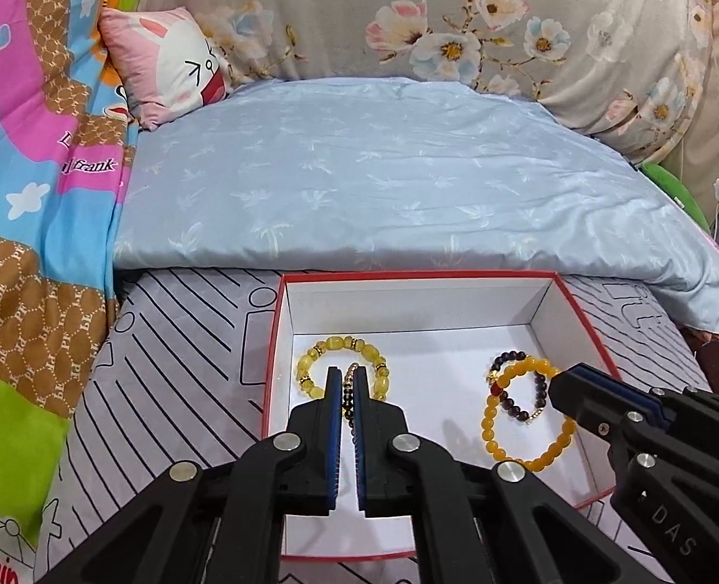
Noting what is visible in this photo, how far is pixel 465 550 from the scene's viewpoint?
4.5cm

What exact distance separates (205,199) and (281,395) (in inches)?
10.73

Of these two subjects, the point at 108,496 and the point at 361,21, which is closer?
the point at 108,496

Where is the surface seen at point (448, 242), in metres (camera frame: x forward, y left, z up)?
(0.326, -0.088, 0.049)

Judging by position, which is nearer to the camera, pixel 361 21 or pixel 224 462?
pixel 224 462

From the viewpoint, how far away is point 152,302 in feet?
0.95

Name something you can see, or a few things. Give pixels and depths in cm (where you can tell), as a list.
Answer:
- thin gold bead chain (348, 399)
- orange bead bracelet (542, 462)
- light blue quilt (374, 179): 41.7 cm
- yellow bead bracelet (309, 358)
- floral cover (456, 4)
- pink rabbit pillow (166, 64): 54.6 cm

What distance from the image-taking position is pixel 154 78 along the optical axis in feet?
1.77

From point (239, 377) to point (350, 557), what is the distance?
6.44 inches

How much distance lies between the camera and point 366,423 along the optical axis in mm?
90

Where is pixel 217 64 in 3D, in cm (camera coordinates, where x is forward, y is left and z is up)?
(73.6, 39.6, 64.6)

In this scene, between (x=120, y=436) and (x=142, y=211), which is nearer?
(x=120, y=436)

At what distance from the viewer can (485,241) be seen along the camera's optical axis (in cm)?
33.4

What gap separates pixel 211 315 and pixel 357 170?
0.901 feet

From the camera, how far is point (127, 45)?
1.510 ft

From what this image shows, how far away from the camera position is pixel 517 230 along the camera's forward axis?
0.35m

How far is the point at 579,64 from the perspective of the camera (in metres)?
0.73

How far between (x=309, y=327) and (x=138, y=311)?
0.17 metres
